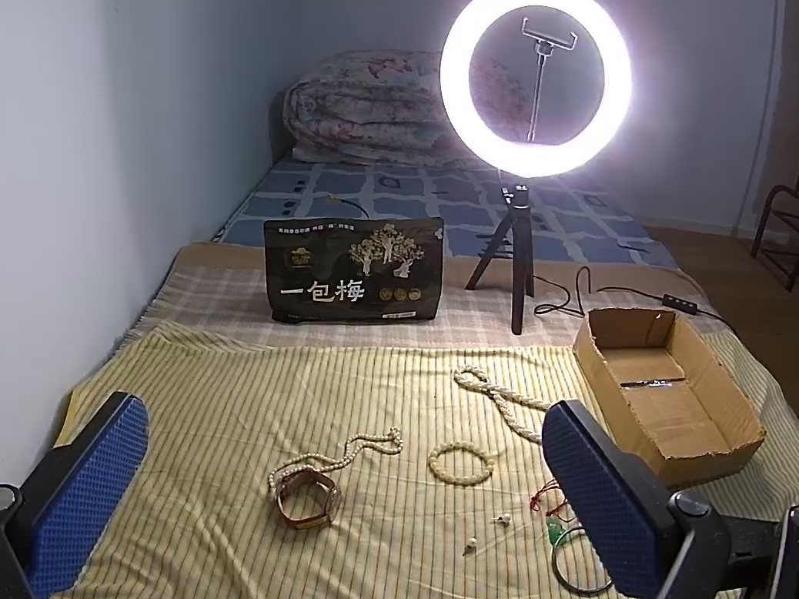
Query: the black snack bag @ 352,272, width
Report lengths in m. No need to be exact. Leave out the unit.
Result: 0.14
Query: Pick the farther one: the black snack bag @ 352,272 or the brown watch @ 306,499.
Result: black snack bag
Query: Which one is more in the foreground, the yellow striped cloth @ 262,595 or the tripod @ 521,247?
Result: yellow striped cloth
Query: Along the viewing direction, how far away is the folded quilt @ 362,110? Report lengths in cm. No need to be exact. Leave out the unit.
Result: 132
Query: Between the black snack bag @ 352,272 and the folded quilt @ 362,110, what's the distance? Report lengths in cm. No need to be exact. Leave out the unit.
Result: 82
